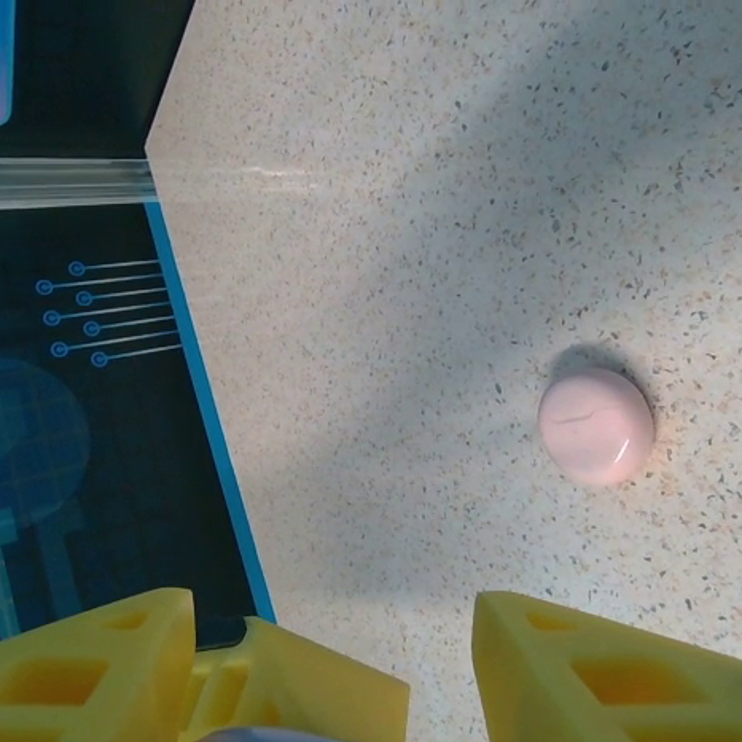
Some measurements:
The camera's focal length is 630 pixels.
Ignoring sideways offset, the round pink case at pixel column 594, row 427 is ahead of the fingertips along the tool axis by 150 millimetres.
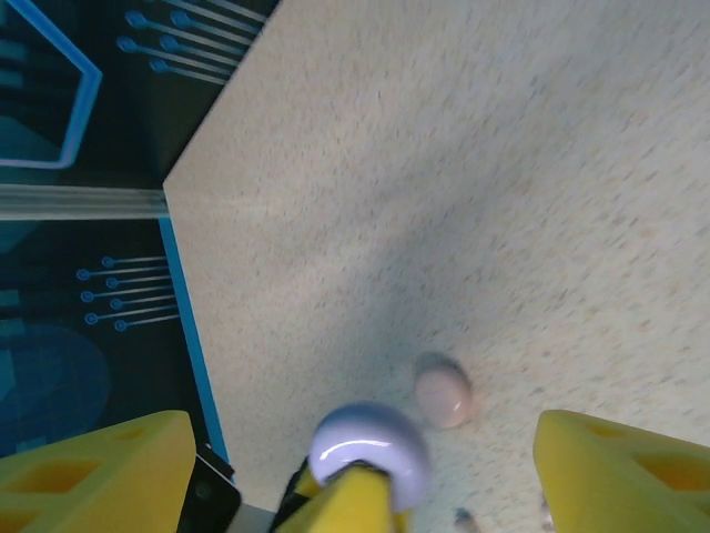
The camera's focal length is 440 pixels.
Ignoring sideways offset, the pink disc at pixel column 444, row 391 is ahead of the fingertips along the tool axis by 190 millimetres.
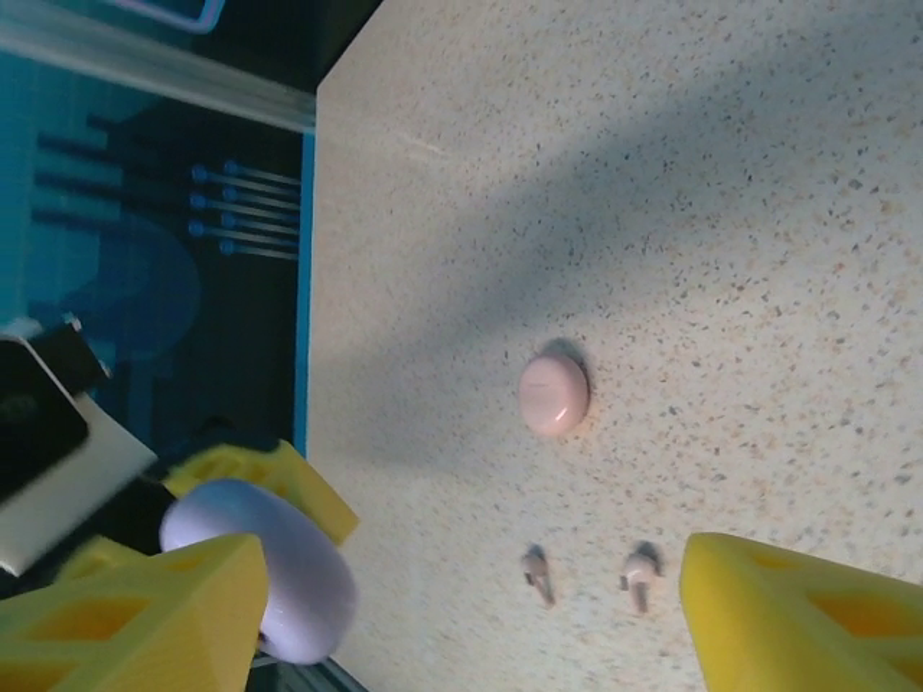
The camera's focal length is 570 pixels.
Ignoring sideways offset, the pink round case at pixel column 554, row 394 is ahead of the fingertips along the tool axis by 212 millimetres.
